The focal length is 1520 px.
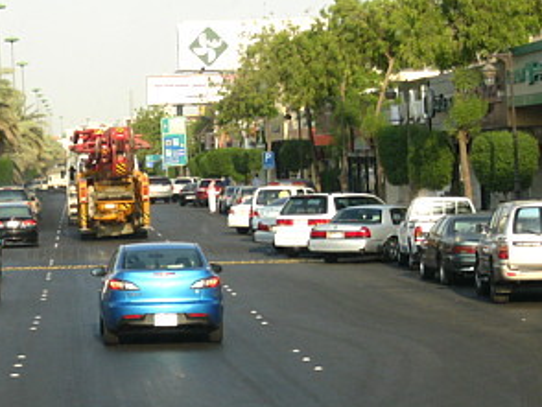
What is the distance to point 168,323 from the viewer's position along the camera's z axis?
20.5m

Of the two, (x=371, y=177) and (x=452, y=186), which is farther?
(x=371, y=177)

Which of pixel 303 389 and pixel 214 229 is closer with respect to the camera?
pixel 303 389

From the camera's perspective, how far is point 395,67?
177ft

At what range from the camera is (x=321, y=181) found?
249ft

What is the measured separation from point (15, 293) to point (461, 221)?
9.56 meters

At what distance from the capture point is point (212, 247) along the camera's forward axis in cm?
4936

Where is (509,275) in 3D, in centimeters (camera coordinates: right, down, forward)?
(415, 126, 2692)

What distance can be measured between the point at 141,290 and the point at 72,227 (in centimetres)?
4687

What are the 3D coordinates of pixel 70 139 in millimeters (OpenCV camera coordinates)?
(-7366, -2383, 55556)

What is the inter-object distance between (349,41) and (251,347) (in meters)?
38.1

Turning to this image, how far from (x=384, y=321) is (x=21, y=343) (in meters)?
5.96

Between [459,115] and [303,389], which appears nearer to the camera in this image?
[303,389]

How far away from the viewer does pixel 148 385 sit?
662 inches

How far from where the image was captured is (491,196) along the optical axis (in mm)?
56047

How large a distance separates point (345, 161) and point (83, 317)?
52716mm

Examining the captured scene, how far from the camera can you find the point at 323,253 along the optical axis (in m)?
41.8

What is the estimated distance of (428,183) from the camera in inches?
1985

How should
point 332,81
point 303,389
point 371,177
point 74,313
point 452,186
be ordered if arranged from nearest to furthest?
point 303,389 → point 74,313 → point 452,186 → point 332,81 → point 371,177

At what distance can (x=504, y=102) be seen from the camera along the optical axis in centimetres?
5022

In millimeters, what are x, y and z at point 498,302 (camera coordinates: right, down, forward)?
(4045, 1778, 27484)

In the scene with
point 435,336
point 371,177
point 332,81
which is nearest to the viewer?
point 435,336

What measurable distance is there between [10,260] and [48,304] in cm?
1649
